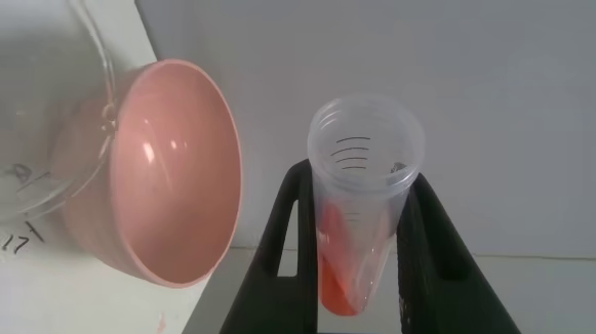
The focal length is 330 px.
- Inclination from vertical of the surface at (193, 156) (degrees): 34
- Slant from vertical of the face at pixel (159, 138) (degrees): 61
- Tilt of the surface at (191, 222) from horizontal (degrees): 60
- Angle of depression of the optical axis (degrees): 15
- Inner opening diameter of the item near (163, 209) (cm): 13.6
